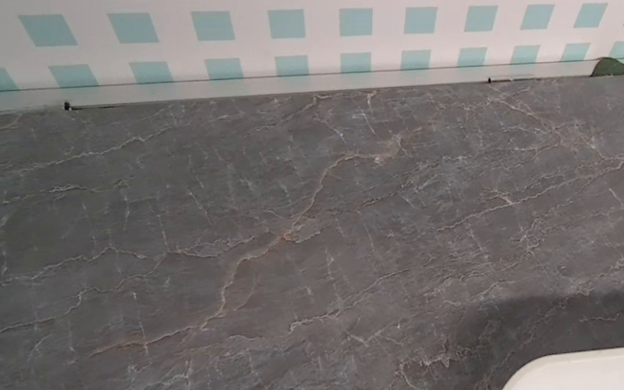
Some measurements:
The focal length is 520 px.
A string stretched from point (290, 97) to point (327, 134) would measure 5.1 centimeters.
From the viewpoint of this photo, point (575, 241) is 39.7 centimeters away.
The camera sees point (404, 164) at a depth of 44.3 centimeters.
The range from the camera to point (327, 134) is 46.2 centimeters.
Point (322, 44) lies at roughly 49.5 centimeters from the camera.
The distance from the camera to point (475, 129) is 45.6 centimeters.
